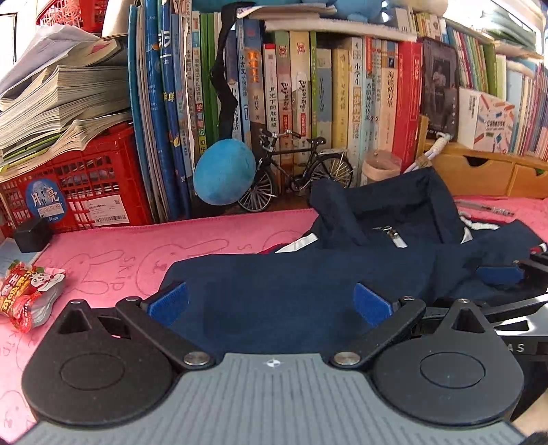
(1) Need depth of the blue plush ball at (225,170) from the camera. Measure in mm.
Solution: 259 millimetres
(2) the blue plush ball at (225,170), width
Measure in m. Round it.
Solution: 0.07 metres
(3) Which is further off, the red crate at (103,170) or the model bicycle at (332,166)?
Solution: The model bicycle
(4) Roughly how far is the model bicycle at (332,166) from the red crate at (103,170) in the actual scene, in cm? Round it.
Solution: 29 centimetres
